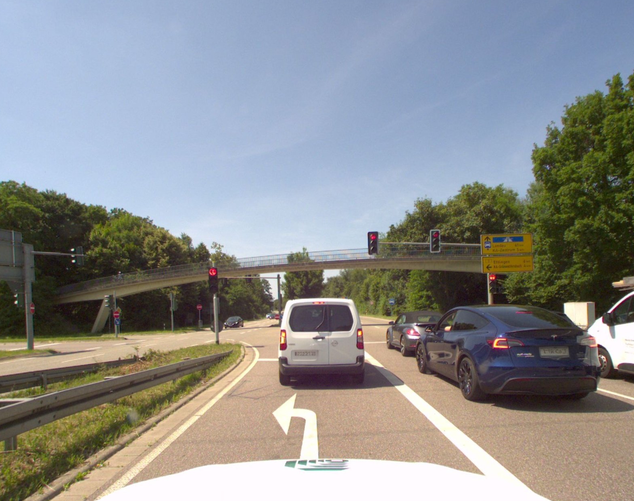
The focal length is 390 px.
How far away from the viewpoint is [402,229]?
136 ft

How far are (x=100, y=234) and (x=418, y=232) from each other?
4283 centimetres

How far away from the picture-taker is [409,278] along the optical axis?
5821 centimetres

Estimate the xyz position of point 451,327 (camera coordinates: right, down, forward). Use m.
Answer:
(2.72, 1.55, 7.83)

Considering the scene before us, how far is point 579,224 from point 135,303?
1922 inches

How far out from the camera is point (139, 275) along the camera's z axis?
180ft

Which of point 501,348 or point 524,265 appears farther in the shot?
point 524,265

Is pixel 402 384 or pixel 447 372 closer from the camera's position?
pixel 402 384

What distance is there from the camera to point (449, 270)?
118ft

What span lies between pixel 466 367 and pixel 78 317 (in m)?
60.5

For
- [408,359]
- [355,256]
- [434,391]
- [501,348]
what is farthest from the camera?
[355,256]

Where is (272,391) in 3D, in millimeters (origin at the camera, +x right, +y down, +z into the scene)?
(-874, 2666, 7218)

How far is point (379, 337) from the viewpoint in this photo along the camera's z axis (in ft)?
70.5

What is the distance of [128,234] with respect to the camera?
60154 millimetres

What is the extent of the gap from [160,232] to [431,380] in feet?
197

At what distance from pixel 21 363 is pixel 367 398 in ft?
52.0

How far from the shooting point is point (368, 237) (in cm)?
2416

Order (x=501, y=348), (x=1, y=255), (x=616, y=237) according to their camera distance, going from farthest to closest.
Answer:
(x=616, y=237) → (x=1, y=255) → (x=501, y=348)

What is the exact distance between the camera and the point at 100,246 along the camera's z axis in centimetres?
5468

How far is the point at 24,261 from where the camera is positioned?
2056cm

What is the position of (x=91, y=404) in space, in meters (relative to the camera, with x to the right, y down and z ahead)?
(-2.80, 1.88, 4.57)

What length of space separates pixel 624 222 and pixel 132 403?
79.6 ft

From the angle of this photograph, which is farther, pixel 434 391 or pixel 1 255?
pixel 1 255
